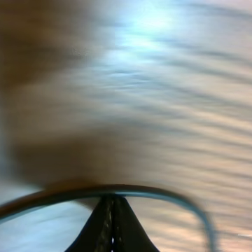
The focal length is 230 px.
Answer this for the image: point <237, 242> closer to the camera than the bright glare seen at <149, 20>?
No.
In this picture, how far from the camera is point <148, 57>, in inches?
3.0 in.
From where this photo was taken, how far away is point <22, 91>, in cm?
7.0 cm.
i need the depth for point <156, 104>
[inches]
3.3 in.
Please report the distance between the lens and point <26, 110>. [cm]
7.2 cm.
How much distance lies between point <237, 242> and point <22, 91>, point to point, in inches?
5.5 in.
